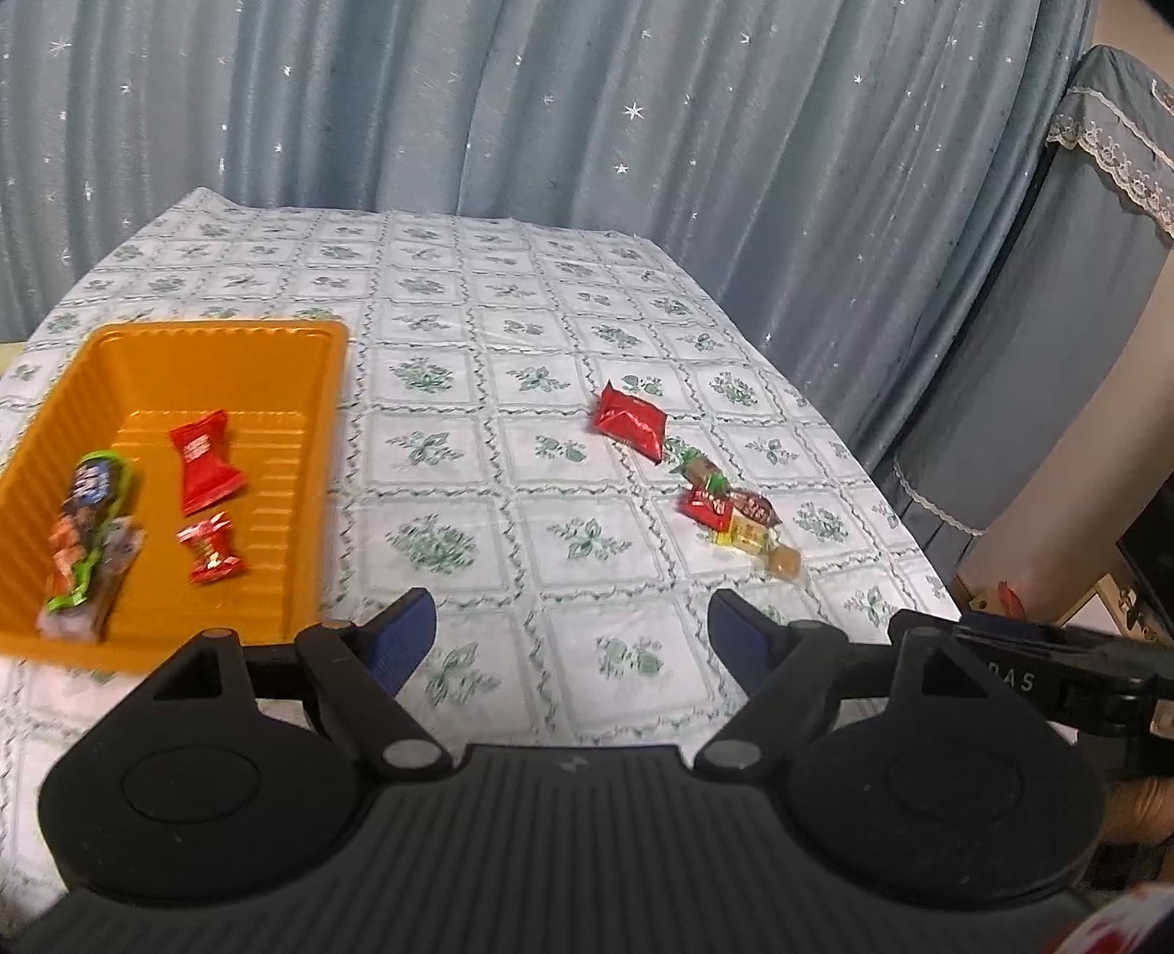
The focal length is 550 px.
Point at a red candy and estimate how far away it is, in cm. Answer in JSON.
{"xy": [625, 419], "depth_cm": 42.6}
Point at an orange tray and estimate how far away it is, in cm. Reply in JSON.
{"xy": [132, 382], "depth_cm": 31.5}
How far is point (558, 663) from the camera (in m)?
0.28
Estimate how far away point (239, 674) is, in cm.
7.3
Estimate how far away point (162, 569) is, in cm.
25.0
